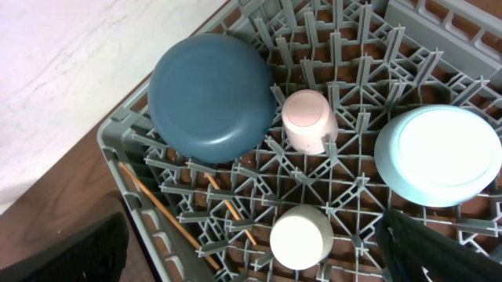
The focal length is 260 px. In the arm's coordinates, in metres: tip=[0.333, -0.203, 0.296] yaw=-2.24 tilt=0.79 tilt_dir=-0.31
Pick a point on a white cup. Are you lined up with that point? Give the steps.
White cup: at (302, 231)
Spot straight below the gripper: (310, 223)
Gap right in the image ≈ -0.010 m
Gap up in the image ≈ -0.008 m
Image right, in the arm's axes = (cos(yaw), sin(yaw)) = (cos(-2.24), sin(-2.24)) = (-0.620, -0.784)
Image up, in the arm's axes = (-sin(yaw), cos(yaw)) = (0.784, -0.620)
Move = gap right × image right + gap up × image up = -0.010 × (-0.620, -0.784) + (-0.008) × (0.784, -0.620) = (0.000, 0.013) m
Goal = tip + move = (0.333, -0.203) + (0.000, 0.013) = (0.333, -0.190) m
Distance to move = √(0.000² + 0.013²) = 0.013 m
Lined up (within 0.02 m)? 0.013 < 0.02, so yes
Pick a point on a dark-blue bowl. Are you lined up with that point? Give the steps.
Dark-blue bowl: at (212, 100)
Spot straight below the gripper: (310, 223)
Gap right in the image ≈ -0.122 m
Gap up in the image ≈ 0.161 m
Image right, in the arm's axes = (cos(yaw), sin(yaw)) = (cos(-2.24), sin(-2.24)) = (-0.620, -0.784)
Image up, in the arm's axes = (-sin(yaw), cos(yaw)) = (0.784, -0.620)
Move = gap right × image right + gap up × image up = -0.122 × (-0.620, -0.784) + 0.161 × (0.784, -0.620) = (0.202, -0.004) m
Goal = tip + move = (0.333, -0.203) + (0.202, -0.004) = (0.535, -0.207) m
Distance to move = √(0.202² + (-0.004)²) = 0.202 m
Lined up (within 0.02 m)? 0.202 ≥ 0.02, so no
